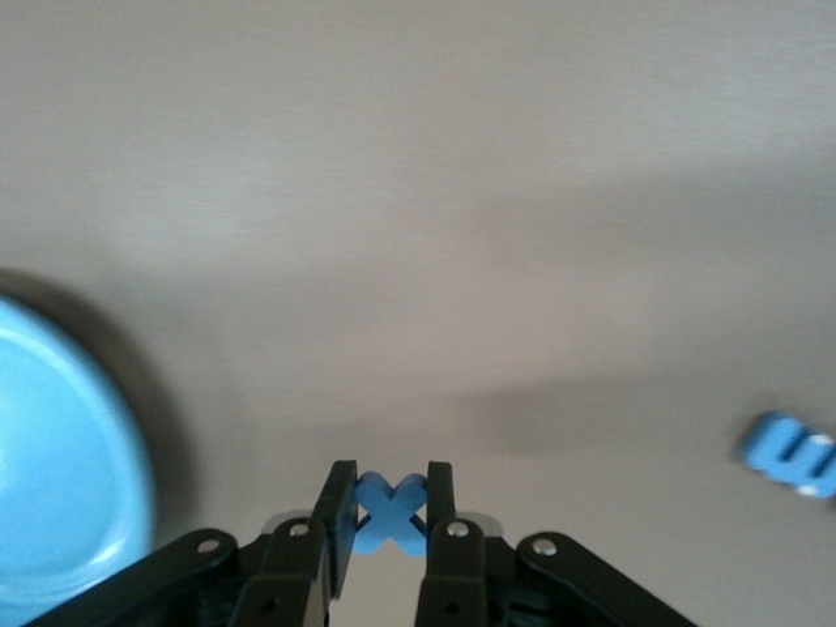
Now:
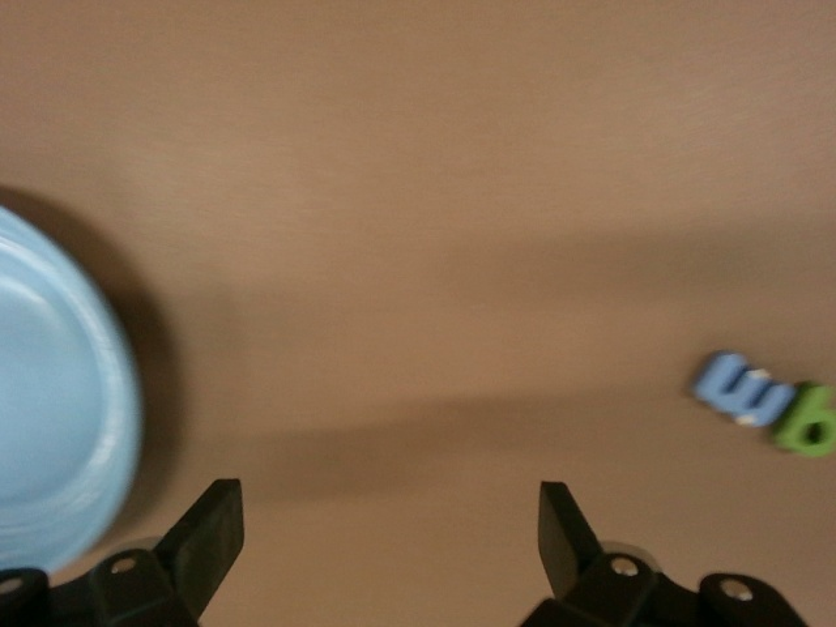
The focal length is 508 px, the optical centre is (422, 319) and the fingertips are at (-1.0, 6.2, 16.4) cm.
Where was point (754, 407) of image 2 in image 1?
[816, 477]
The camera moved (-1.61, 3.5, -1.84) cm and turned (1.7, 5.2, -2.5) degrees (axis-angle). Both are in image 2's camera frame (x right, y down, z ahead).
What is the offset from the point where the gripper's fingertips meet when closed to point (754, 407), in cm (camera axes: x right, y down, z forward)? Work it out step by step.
Match in image 1: (816, 477)
Lens distortion: small
Corrected for the turn = (816, 477) rotated by (-1.7, -5.2, 2.5) degrees = (743, 499)
Disparity in y = 499 - 407 = 92 px
Pixels from centre = 499 - 319 = 180 px
Depth = (focal length * move down - pixels from centre * move ahead) / disparity = (508 * 3.5 - 180 * (-1.84)) / 92 = (1778 - (-331.2)) / 92 = 2109.2 / 92 = 22.9 cm
Right of the camera ~ 15.2 cm
Down from the camera ~ 4.0 cm
From the fingertips = (right, down, depth) - fingertips = (15.2, 4.0, 22.9) - (-1.0, 6.2, 16.4) = (16.2, -2.2, 6.5) cm
Between the fingers? no
